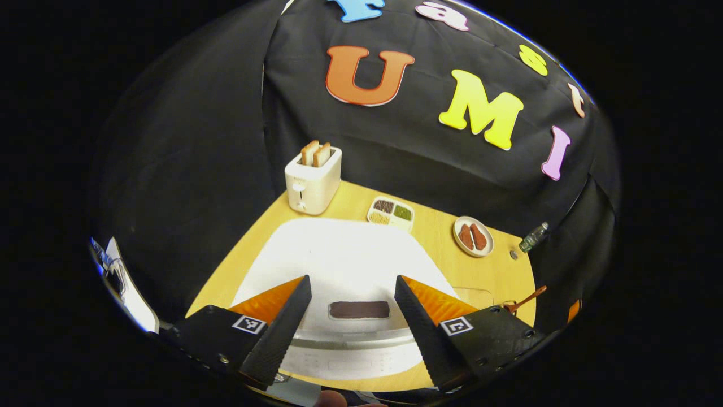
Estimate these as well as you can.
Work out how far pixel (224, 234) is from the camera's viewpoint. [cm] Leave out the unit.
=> 69.6
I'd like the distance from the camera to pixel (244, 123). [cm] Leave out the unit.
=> 51.9
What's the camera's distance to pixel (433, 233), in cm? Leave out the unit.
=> 57.5
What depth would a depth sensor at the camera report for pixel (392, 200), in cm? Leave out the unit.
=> 65.3
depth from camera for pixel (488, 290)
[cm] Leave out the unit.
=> 39.8
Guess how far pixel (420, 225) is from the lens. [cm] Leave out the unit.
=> 59.3
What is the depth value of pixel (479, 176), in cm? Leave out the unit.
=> 62.4
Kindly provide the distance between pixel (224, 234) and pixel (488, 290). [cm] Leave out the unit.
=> 112.4
